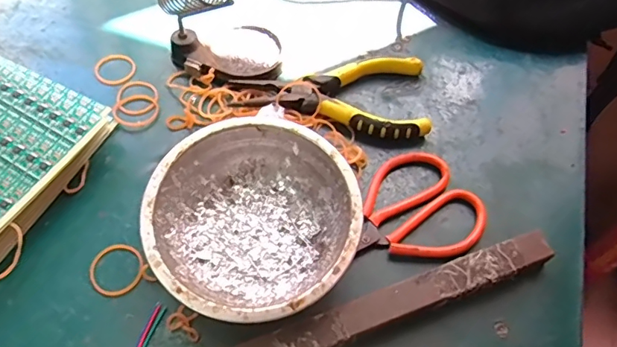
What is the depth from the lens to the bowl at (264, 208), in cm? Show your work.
Edges: (139, 219), (363, 219)
Physical span across the line of sight: about 14.0 cm
Span in pixels = 363 - 139 = 224 px
Focal length: about 490 px
Depth = focal length * physical span / span in pixels = 490 * 14.0 / 224 = 30.6 cm
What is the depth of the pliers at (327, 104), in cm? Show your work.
Edges: (229, 82), (431, 127)
Physical span across the line of sight: about 16.3 cm
Span in pixels = sqrt((431 - 229)^2 + (127 - 82)^2) = 207 px
Depth = focal length * physical span / span in pixels = 490 * 16.3 / 207 = 38.6 cm
